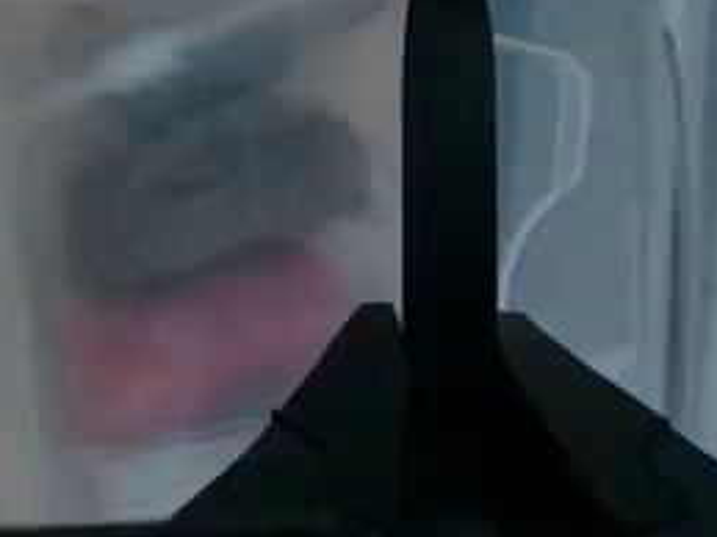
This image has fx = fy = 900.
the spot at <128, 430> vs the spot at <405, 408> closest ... spot at <405, 408>
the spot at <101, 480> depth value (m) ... 0.361
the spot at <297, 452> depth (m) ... 0.070
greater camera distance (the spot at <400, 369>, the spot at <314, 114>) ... spot at <314, 114>
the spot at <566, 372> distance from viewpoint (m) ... 0.085
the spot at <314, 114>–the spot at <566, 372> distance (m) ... 0.283
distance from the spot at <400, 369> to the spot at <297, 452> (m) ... 0.019
